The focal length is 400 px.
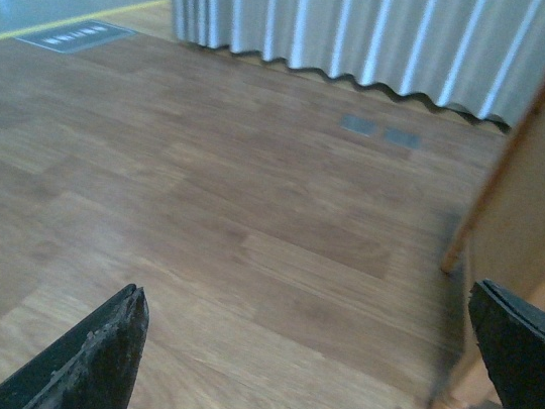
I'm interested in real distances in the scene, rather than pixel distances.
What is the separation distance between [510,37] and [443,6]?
269 mm

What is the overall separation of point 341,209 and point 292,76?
0.98 m

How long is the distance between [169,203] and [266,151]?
38.7 centimetres

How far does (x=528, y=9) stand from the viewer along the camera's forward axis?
56.70 inches

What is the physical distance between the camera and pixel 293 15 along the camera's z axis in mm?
1742

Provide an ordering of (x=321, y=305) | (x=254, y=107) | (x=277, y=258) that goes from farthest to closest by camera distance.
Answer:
(x=254, y=107) → (x=277, y=258) → (x=321, y=305)

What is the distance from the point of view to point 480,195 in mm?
772

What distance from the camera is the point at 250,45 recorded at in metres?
1.90

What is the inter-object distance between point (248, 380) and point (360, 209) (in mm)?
572

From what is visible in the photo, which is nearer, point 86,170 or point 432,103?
point 86,170

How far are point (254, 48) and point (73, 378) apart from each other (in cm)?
197.8

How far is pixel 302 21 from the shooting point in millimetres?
1731

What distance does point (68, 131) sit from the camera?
1179 mm

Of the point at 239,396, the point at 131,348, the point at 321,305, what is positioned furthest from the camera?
the point at 321,305

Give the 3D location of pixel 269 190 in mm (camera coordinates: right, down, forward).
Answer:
(-7, -36, 1067)

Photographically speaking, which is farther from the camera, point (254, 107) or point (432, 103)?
point (432, 103)

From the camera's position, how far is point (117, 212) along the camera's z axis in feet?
3.01

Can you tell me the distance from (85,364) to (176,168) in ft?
3.47

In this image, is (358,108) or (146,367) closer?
(146,367)

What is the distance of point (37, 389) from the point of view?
0.06 meters

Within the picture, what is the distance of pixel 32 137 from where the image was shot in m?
1.13

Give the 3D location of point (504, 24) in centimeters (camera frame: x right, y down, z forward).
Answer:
(85.8, -66.5, 151.6)

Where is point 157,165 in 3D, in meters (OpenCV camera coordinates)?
(-0.312, -0.106, 1.097)
